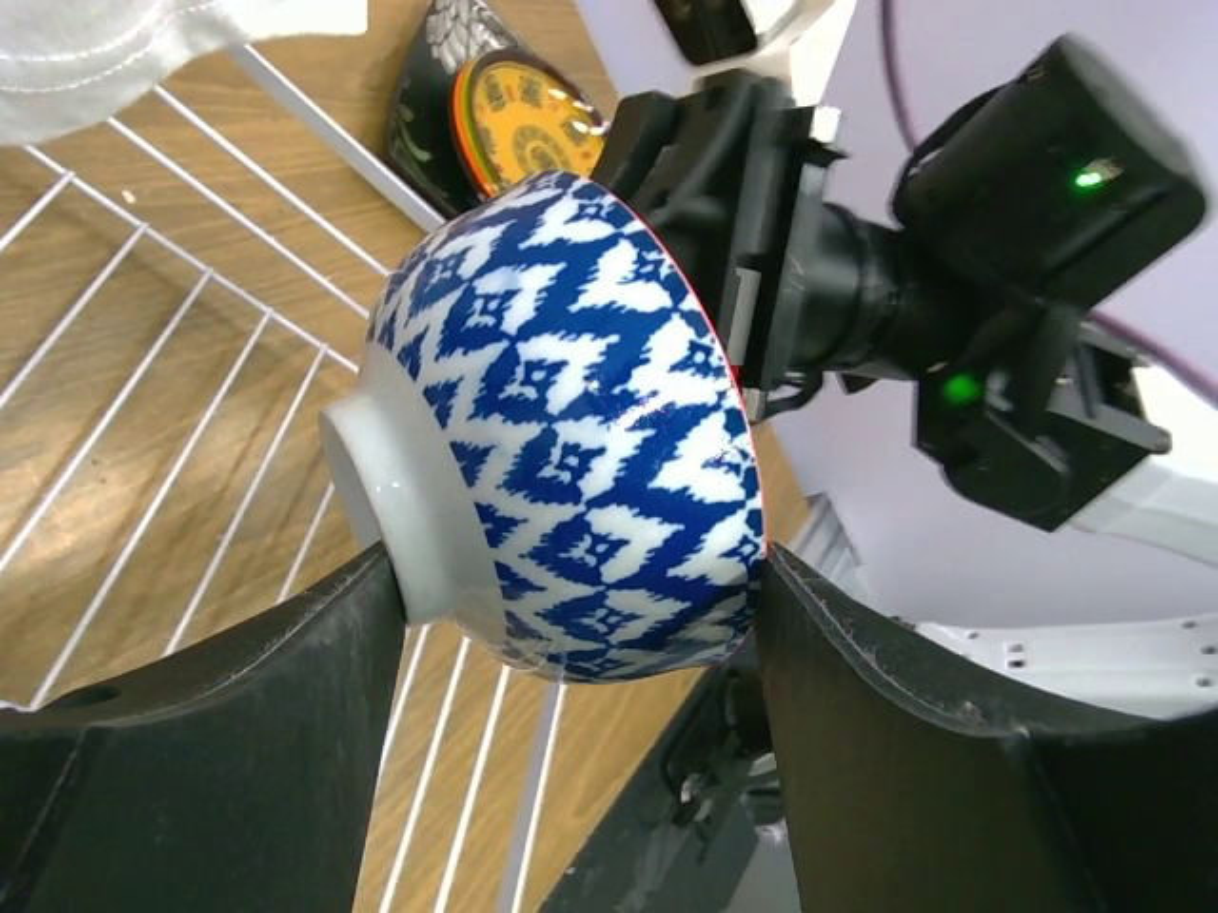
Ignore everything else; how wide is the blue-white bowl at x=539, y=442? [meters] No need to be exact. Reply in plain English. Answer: The width of the blue-white bowl at x=539, y=442 is 0.07 meters.
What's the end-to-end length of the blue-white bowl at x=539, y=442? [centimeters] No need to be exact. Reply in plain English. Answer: The span of the blue-white bowl at x=539, y=442 along its longest direction is 9 centimeters.
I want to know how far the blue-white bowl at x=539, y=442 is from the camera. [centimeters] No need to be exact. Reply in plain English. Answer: Relative to the camera, the blue-white bowl at x=539, y=442 sits at a depth of 12 centimeters.
